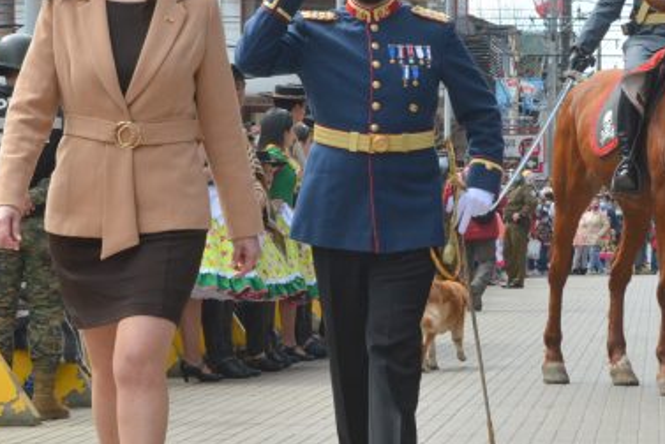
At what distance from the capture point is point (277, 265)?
712 inches

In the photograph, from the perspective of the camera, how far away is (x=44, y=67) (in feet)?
26.5

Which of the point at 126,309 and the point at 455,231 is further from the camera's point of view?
the point at 455,231

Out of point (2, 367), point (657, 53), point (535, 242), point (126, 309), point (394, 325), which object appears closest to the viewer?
point (126, 309)

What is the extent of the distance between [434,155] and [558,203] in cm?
771

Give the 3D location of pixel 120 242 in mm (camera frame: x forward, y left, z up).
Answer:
(7775, 674, -65)

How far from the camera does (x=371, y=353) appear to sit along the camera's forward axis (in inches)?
377

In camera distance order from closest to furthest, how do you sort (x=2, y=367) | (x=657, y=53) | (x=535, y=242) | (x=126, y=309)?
(x=126, y=309), (x=2, y=367), (x=657, y=53), (x=535, y=242)

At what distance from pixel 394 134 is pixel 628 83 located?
6644mm

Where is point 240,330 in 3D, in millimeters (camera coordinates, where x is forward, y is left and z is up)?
(18905, 712, -844)

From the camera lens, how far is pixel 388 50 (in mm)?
9704

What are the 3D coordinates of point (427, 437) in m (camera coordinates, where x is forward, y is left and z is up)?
(12.89, -0.51, -1.15)

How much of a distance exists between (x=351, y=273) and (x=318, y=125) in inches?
24.8

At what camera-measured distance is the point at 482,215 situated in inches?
394

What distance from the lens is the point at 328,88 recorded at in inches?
385

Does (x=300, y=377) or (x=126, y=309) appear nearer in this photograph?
(x=126, y=309)

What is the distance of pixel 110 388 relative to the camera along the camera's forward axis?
8.04m

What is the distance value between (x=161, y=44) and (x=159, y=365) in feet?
3.44

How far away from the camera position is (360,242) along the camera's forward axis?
9.59 meters

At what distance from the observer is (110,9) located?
8013mm

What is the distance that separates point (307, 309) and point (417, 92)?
1164cm

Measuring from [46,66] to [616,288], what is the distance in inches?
366
